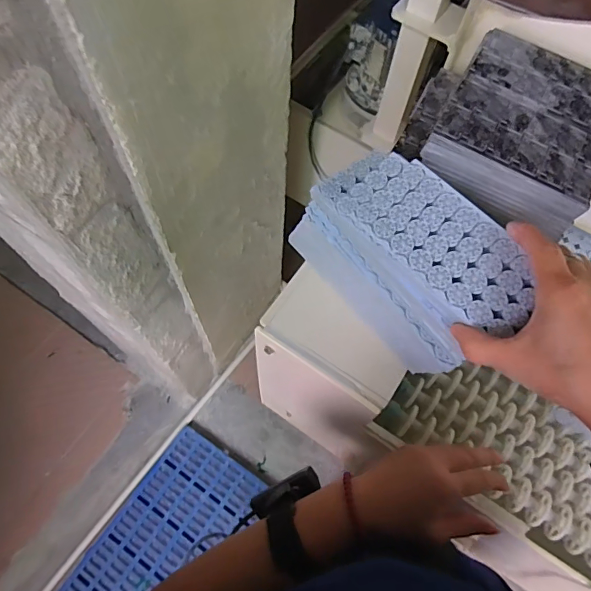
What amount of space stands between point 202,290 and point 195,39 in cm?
51.5

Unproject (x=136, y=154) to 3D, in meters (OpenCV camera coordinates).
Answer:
(-0.186, -0.165, 0.514)

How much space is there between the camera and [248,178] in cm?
84.8

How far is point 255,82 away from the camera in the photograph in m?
0.658

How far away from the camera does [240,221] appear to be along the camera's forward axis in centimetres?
91.3

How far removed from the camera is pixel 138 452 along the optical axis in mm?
1458

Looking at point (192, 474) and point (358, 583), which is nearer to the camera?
point (358, 583)

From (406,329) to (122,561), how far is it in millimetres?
1355

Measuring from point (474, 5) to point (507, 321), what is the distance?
1.272 ft

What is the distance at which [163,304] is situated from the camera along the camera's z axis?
2.796 feet

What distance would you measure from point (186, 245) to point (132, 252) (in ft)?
0.371

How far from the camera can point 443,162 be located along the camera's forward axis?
1.304 ft

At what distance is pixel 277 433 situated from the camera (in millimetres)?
1472

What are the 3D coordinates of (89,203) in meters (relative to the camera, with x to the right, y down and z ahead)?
(-0.241, -0.107, 0.514)

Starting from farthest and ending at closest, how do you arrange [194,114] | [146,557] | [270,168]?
[146,557]
[270,168]
[194,114]

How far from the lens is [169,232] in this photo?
680 millimetres

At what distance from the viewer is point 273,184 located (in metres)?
0.949

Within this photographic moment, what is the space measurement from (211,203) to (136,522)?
3.606 feet

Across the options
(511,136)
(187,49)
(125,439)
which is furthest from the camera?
(125,439)

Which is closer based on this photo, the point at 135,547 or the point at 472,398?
the point at 472,398

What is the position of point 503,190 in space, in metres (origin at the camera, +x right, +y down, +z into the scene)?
(0.186, -0.094, 0.394)

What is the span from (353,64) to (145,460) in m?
1.324
